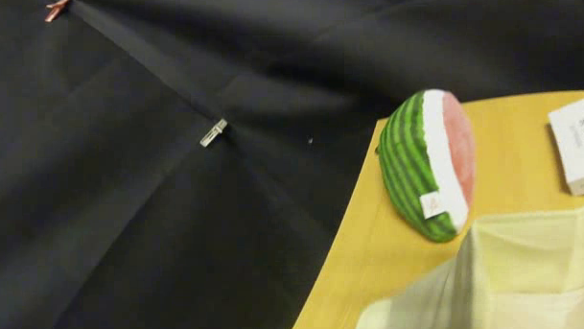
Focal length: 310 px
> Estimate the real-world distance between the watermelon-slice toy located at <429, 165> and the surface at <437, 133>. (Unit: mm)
63
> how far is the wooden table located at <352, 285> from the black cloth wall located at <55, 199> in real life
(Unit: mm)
712
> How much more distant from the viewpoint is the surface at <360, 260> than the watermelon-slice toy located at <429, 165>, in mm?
95
